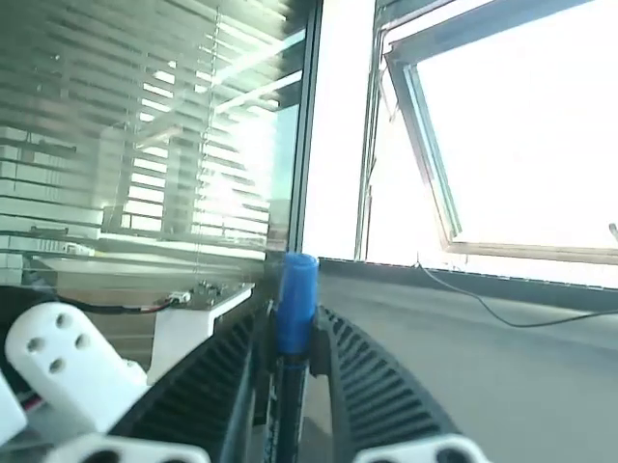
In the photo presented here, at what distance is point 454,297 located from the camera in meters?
0.537

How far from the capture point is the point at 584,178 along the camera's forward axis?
0.830m

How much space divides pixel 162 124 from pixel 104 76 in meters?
0.108

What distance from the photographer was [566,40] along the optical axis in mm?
806

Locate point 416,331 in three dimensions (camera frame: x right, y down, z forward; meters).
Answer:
(0.134, 0.138, 0.607)

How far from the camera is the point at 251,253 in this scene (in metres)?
0.836

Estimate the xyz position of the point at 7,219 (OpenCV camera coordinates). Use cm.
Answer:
(-44.1, -1.8, 61.4)

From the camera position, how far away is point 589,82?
0.789 metres

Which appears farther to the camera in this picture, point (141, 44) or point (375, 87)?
point (375, 87)

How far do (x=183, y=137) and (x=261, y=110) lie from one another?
0.169 m

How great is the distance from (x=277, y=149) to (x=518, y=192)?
0.526m

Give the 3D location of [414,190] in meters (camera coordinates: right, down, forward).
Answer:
(0.237, -0.105, 1.093)

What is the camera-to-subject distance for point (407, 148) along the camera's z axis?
1.078 m

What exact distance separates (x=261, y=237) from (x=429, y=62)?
58.9 centimetres

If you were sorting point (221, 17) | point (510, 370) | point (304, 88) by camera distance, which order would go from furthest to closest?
point (304, 88) > point (221, 17) > point (510, 370)

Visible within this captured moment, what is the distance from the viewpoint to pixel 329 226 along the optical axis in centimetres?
92.9

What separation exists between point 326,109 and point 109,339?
0.600 metres

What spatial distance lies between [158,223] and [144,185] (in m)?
0.066

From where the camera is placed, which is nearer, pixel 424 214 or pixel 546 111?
pixel 546 111

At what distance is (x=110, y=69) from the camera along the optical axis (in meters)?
0.687

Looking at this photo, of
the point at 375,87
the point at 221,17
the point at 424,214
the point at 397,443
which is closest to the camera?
the point at 397,443

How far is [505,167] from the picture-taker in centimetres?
95.4

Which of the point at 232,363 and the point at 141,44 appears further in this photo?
the point at 141,44
